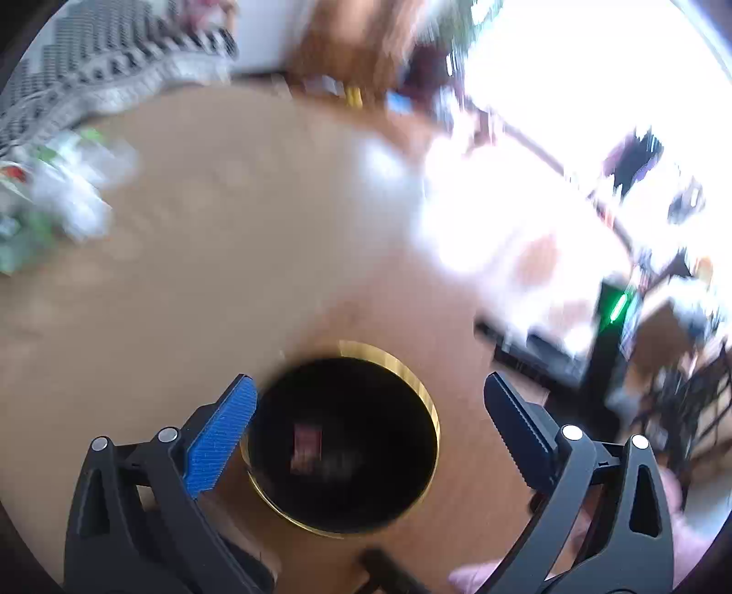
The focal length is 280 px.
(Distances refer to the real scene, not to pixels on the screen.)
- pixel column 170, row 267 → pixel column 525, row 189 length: 2084 mm.
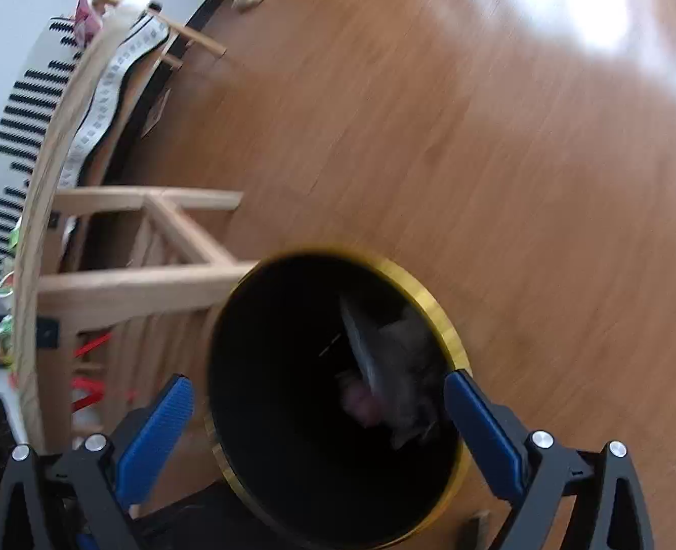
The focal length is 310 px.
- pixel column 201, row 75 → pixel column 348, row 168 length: 1052 mm.
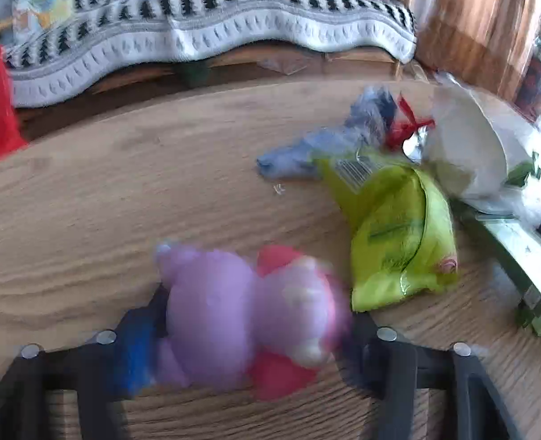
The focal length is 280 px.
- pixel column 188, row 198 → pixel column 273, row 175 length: 55 mm.
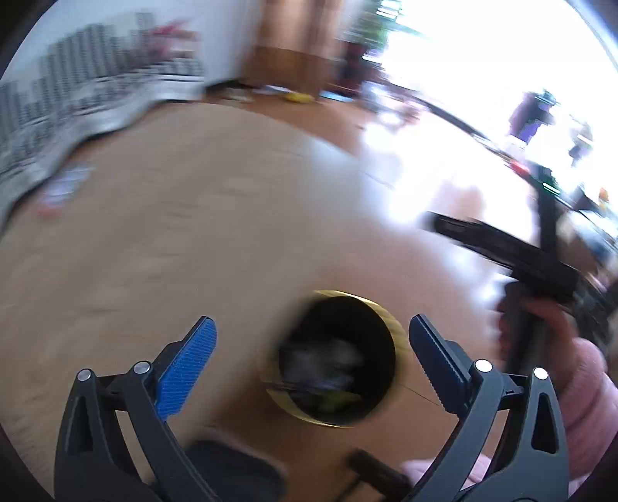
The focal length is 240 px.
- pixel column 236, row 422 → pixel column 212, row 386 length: 34 mm.
